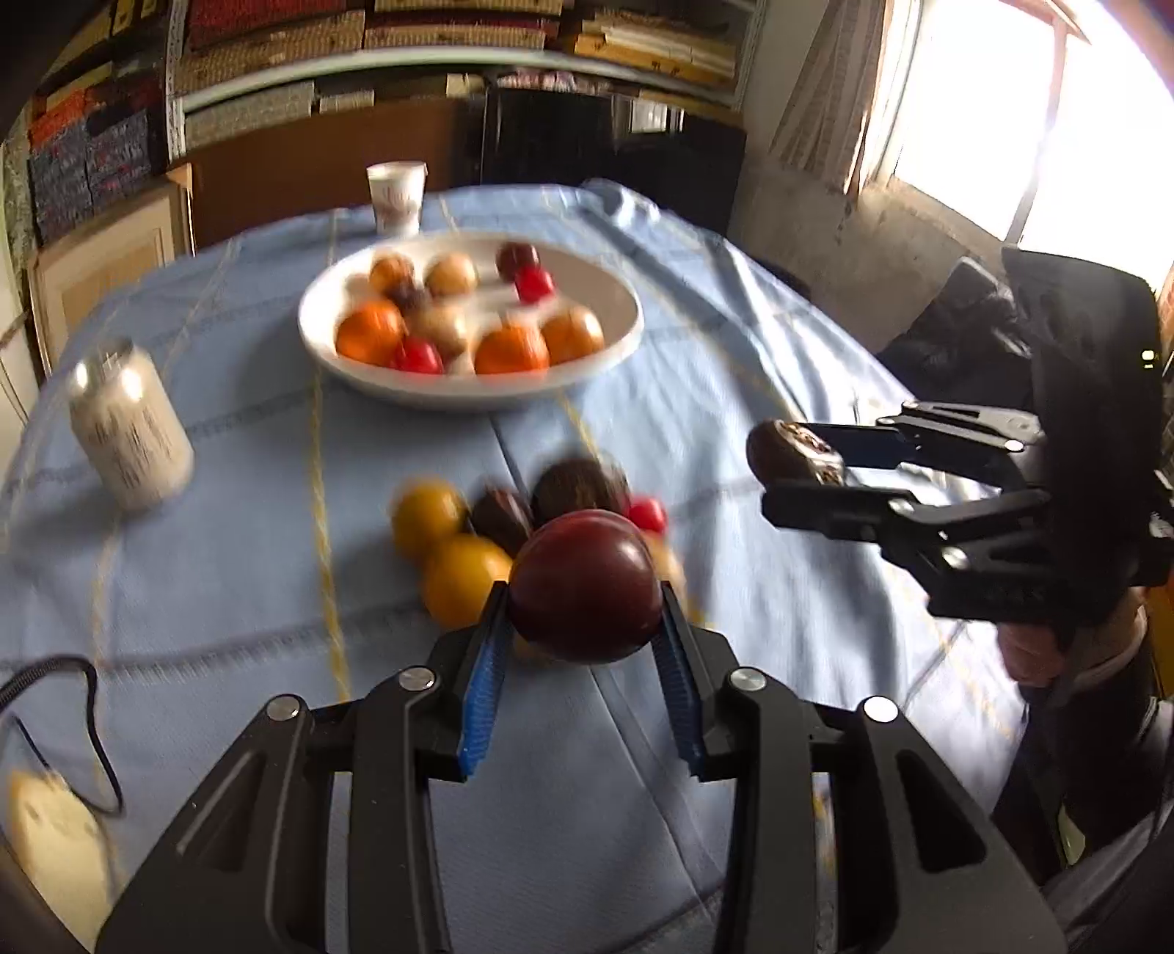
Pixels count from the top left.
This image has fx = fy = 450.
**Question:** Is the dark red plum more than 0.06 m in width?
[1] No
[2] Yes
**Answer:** [1] No

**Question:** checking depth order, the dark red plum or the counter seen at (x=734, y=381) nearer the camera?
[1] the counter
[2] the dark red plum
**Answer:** [2] the dark red plum

